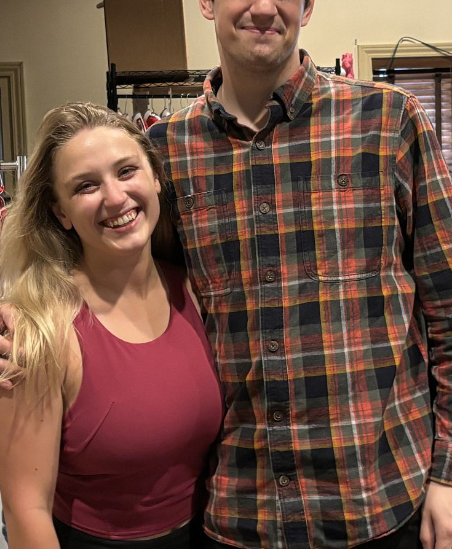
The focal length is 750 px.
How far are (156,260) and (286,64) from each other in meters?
0.45

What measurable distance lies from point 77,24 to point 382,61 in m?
2.27

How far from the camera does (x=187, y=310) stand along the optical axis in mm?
1373

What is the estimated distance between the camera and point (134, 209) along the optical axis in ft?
4.18

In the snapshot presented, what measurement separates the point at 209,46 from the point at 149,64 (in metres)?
1.16

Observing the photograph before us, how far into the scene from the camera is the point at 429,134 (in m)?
1.26

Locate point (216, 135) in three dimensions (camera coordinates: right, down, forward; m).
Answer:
(-0.02, -0.25, 1.32)

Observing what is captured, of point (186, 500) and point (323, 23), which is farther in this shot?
point (323, 23)

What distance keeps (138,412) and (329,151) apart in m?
0.54

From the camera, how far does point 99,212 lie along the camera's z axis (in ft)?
4.12

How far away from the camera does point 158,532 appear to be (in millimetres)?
1296

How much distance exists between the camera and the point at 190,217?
1.34 metres

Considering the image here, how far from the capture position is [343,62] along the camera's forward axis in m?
4.61

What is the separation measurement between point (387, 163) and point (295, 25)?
0.91 ft

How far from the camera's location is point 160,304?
136cm

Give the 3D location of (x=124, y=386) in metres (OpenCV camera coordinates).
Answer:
(-0.17, 0.18, 1.23)

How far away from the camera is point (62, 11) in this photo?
5.36 metres

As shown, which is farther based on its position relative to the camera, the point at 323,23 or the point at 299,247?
the point at 323,23

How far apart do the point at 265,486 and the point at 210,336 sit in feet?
0.91

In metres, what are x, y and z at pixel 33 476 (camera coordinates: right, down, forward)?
(-0.30, 0.32, 1.18)
